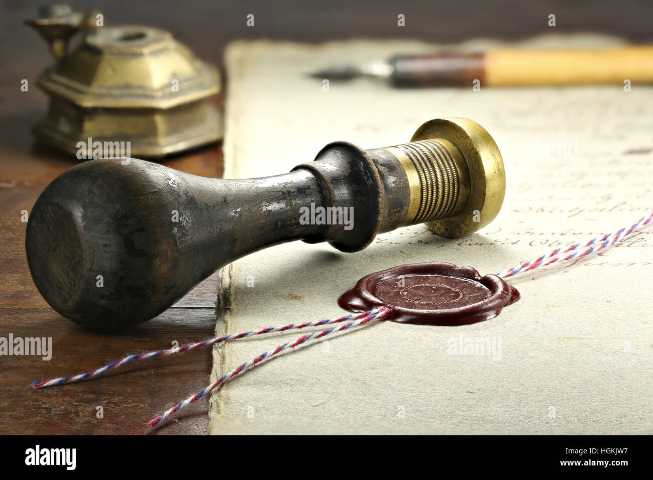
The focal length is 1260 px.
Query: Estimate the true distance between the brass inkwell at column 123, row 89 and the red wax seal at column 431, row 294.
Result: about 119 mm
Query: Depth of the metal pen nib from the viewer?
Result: about 421 mm
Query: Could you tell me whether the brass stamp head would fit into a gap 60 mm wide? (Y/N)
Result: Y
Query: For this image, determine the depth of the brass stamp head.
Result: about 262 mm
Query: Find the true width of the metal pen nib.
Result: about 4 mm
